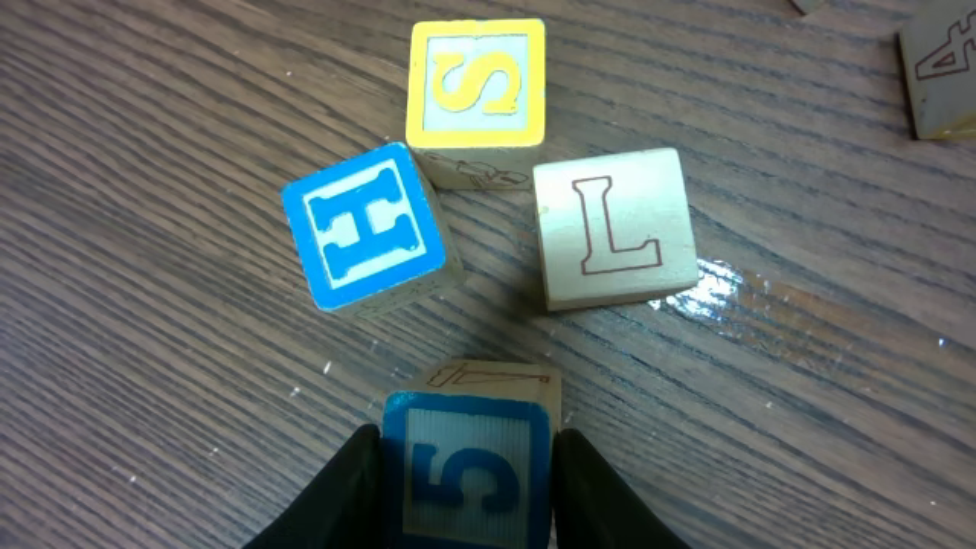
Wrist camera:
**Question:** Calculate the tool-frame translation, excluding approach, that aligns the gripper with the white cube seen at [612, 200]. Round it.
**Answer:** right by 0.03 meters, up by 0.04 meters

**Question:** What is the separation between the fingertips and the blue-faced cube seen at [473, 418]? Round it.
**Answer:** roughly 0.02 meters

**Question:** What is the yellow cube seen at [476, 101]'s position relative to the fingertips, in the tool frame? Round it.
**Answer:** left by 0.00 meters, up by 0.06 meters, forward by 0.04 meters

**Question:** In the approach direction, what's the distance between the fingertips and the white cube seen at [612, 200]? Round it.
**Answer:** roughly 0.03 meters

